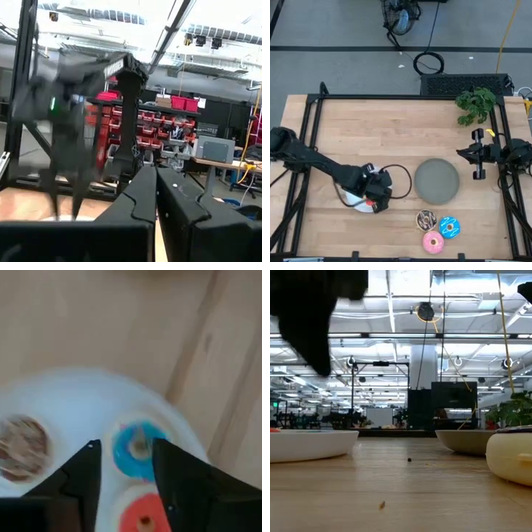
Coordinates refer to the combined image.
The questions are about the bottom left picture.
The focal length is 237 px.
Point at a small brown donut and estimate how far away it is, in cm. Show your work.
Pixel: (20, 447)
Endpoints: (19, 415), (19, 481)
Size in the image = 481 - 415 = 66 px
Real size ≈ 4.6 cm
Depth = focal length · real size / size in the image = 237 · 4.6 / 66 = 16.5 cm
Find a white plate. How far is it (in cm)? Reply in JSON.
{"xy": [65, 408], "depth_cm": 17.3}
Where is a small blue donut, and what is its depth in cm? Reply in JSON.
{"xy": [134, 447], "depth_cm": 16.5}
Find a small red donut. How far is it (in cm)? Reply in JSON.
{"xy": [143, 519], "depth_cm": 15.9}
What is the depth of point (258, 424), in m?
0.180
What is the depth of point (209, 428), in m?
0.181
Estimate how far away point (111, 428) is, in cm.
17.0
